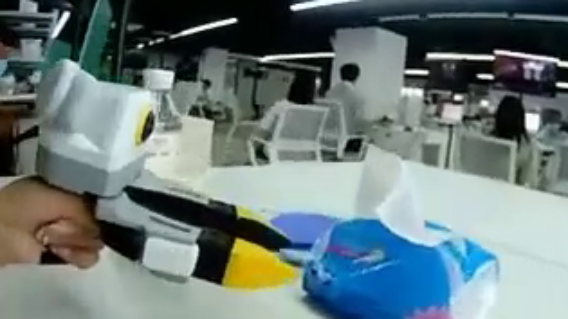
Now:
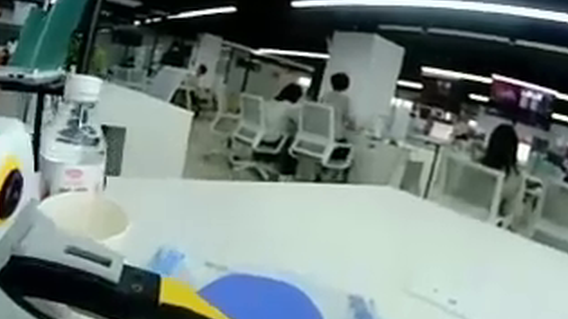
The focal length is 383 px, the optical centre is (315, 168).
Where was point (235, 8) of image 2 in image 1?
[236, 19]
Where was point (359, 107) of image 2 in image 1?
[371, 99]
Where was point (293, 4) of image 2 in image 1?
[292, 8]
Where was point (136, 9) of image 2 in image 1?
[138, 33]
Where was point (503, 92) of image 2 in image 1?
[507, 67]
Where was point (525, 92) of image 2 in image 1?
[528, 64]
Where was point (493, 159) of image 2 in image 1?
[503, 130]
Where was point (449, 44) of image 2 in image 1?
[449, 27]
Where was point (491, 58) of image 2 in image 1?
[491, 35]
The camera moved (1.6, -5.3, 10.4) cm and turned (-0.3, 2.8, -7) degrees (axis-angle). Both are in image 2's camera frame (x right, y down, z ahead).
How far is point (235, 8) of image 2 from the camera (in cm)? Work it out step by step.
Same point in image 1: (236, 19)
Lens distortion: too large to triangulate
Estimated depth ≈ 502.2 cm
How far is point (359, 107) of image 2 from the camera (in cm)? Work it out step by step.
Same point in image 1: (371, 99)
Lens distortion: small
With the camera's turn undone = (371, 99) rotated by (0.3, -2.8, 7) degrees = (360, 104)
Disparity in y = 104 - 107 = -3 px, too small to triangulate
Estimated depth ≈ 457.4 cm
